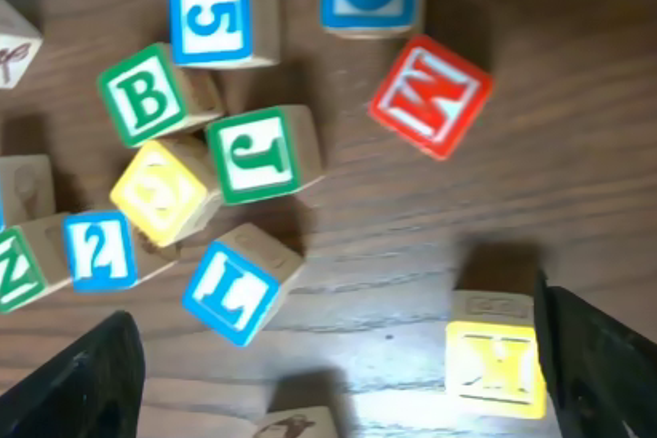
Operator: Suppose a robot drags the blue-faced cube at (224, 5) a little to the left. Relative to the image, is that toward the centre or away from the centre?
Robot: Away from the centre
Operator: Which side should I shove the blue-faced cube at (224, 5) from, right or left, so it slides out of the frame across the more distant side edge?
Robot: Left
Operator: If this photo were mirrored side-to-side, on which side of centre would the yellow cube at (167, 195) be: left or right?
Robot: Right
